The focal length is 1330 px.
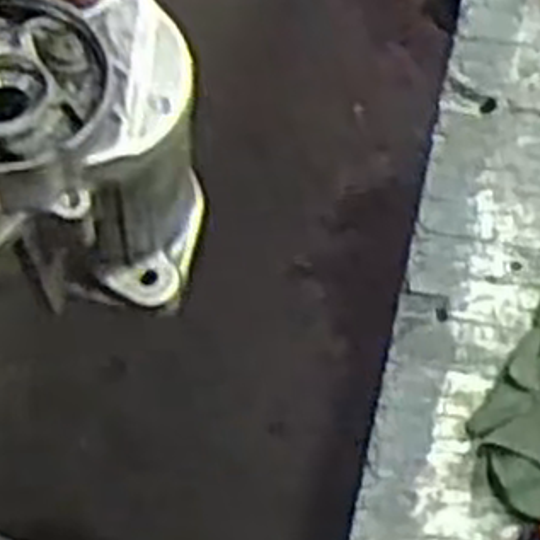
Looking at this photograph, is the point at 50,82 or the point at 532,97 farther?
the point at 532,97

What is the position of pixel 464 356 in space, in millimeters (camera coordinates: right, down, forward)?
(100, 45, 684)

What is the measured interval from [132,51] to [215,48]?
4.440 feet

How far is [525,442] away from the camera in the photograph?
0.651 meters

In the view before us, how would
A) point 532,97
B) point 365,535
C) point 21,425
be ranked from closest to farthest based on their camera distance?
point 365,535 → point 532,97 → point 21,425

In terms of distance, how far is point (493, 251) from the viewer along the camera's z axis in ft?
2.310

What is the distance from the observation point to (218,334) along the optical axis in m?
1.638

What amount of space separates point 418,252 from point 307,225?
971 mm

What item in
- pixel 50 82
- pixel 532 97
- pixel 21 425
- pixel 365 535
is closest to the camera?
pixel 50 82

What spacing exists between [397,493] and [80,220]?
0.247 meters

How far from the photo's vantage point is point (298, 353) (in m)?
1.628

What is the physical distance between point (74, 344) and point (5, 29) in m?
1.150

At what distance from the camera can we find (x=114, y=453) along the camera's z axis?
5.290ft

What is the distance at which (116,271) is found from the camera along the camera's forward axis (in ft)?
1.805

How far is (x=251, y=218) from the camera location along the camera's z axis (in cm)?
168.8

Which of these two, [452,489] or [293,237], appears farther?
[293,237]

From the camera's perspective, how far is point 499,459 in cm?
64.8

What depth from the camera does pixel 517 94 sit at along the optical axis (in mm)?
735

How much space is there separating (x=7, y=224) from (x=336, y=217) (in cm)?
120.0

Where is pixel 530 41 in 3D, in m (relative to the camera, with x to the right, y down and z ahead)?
(0.145, -0.127, 0.744)

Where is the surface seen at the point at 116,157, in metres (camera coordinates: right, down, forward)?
(-0.056, -0.041, 0.490)
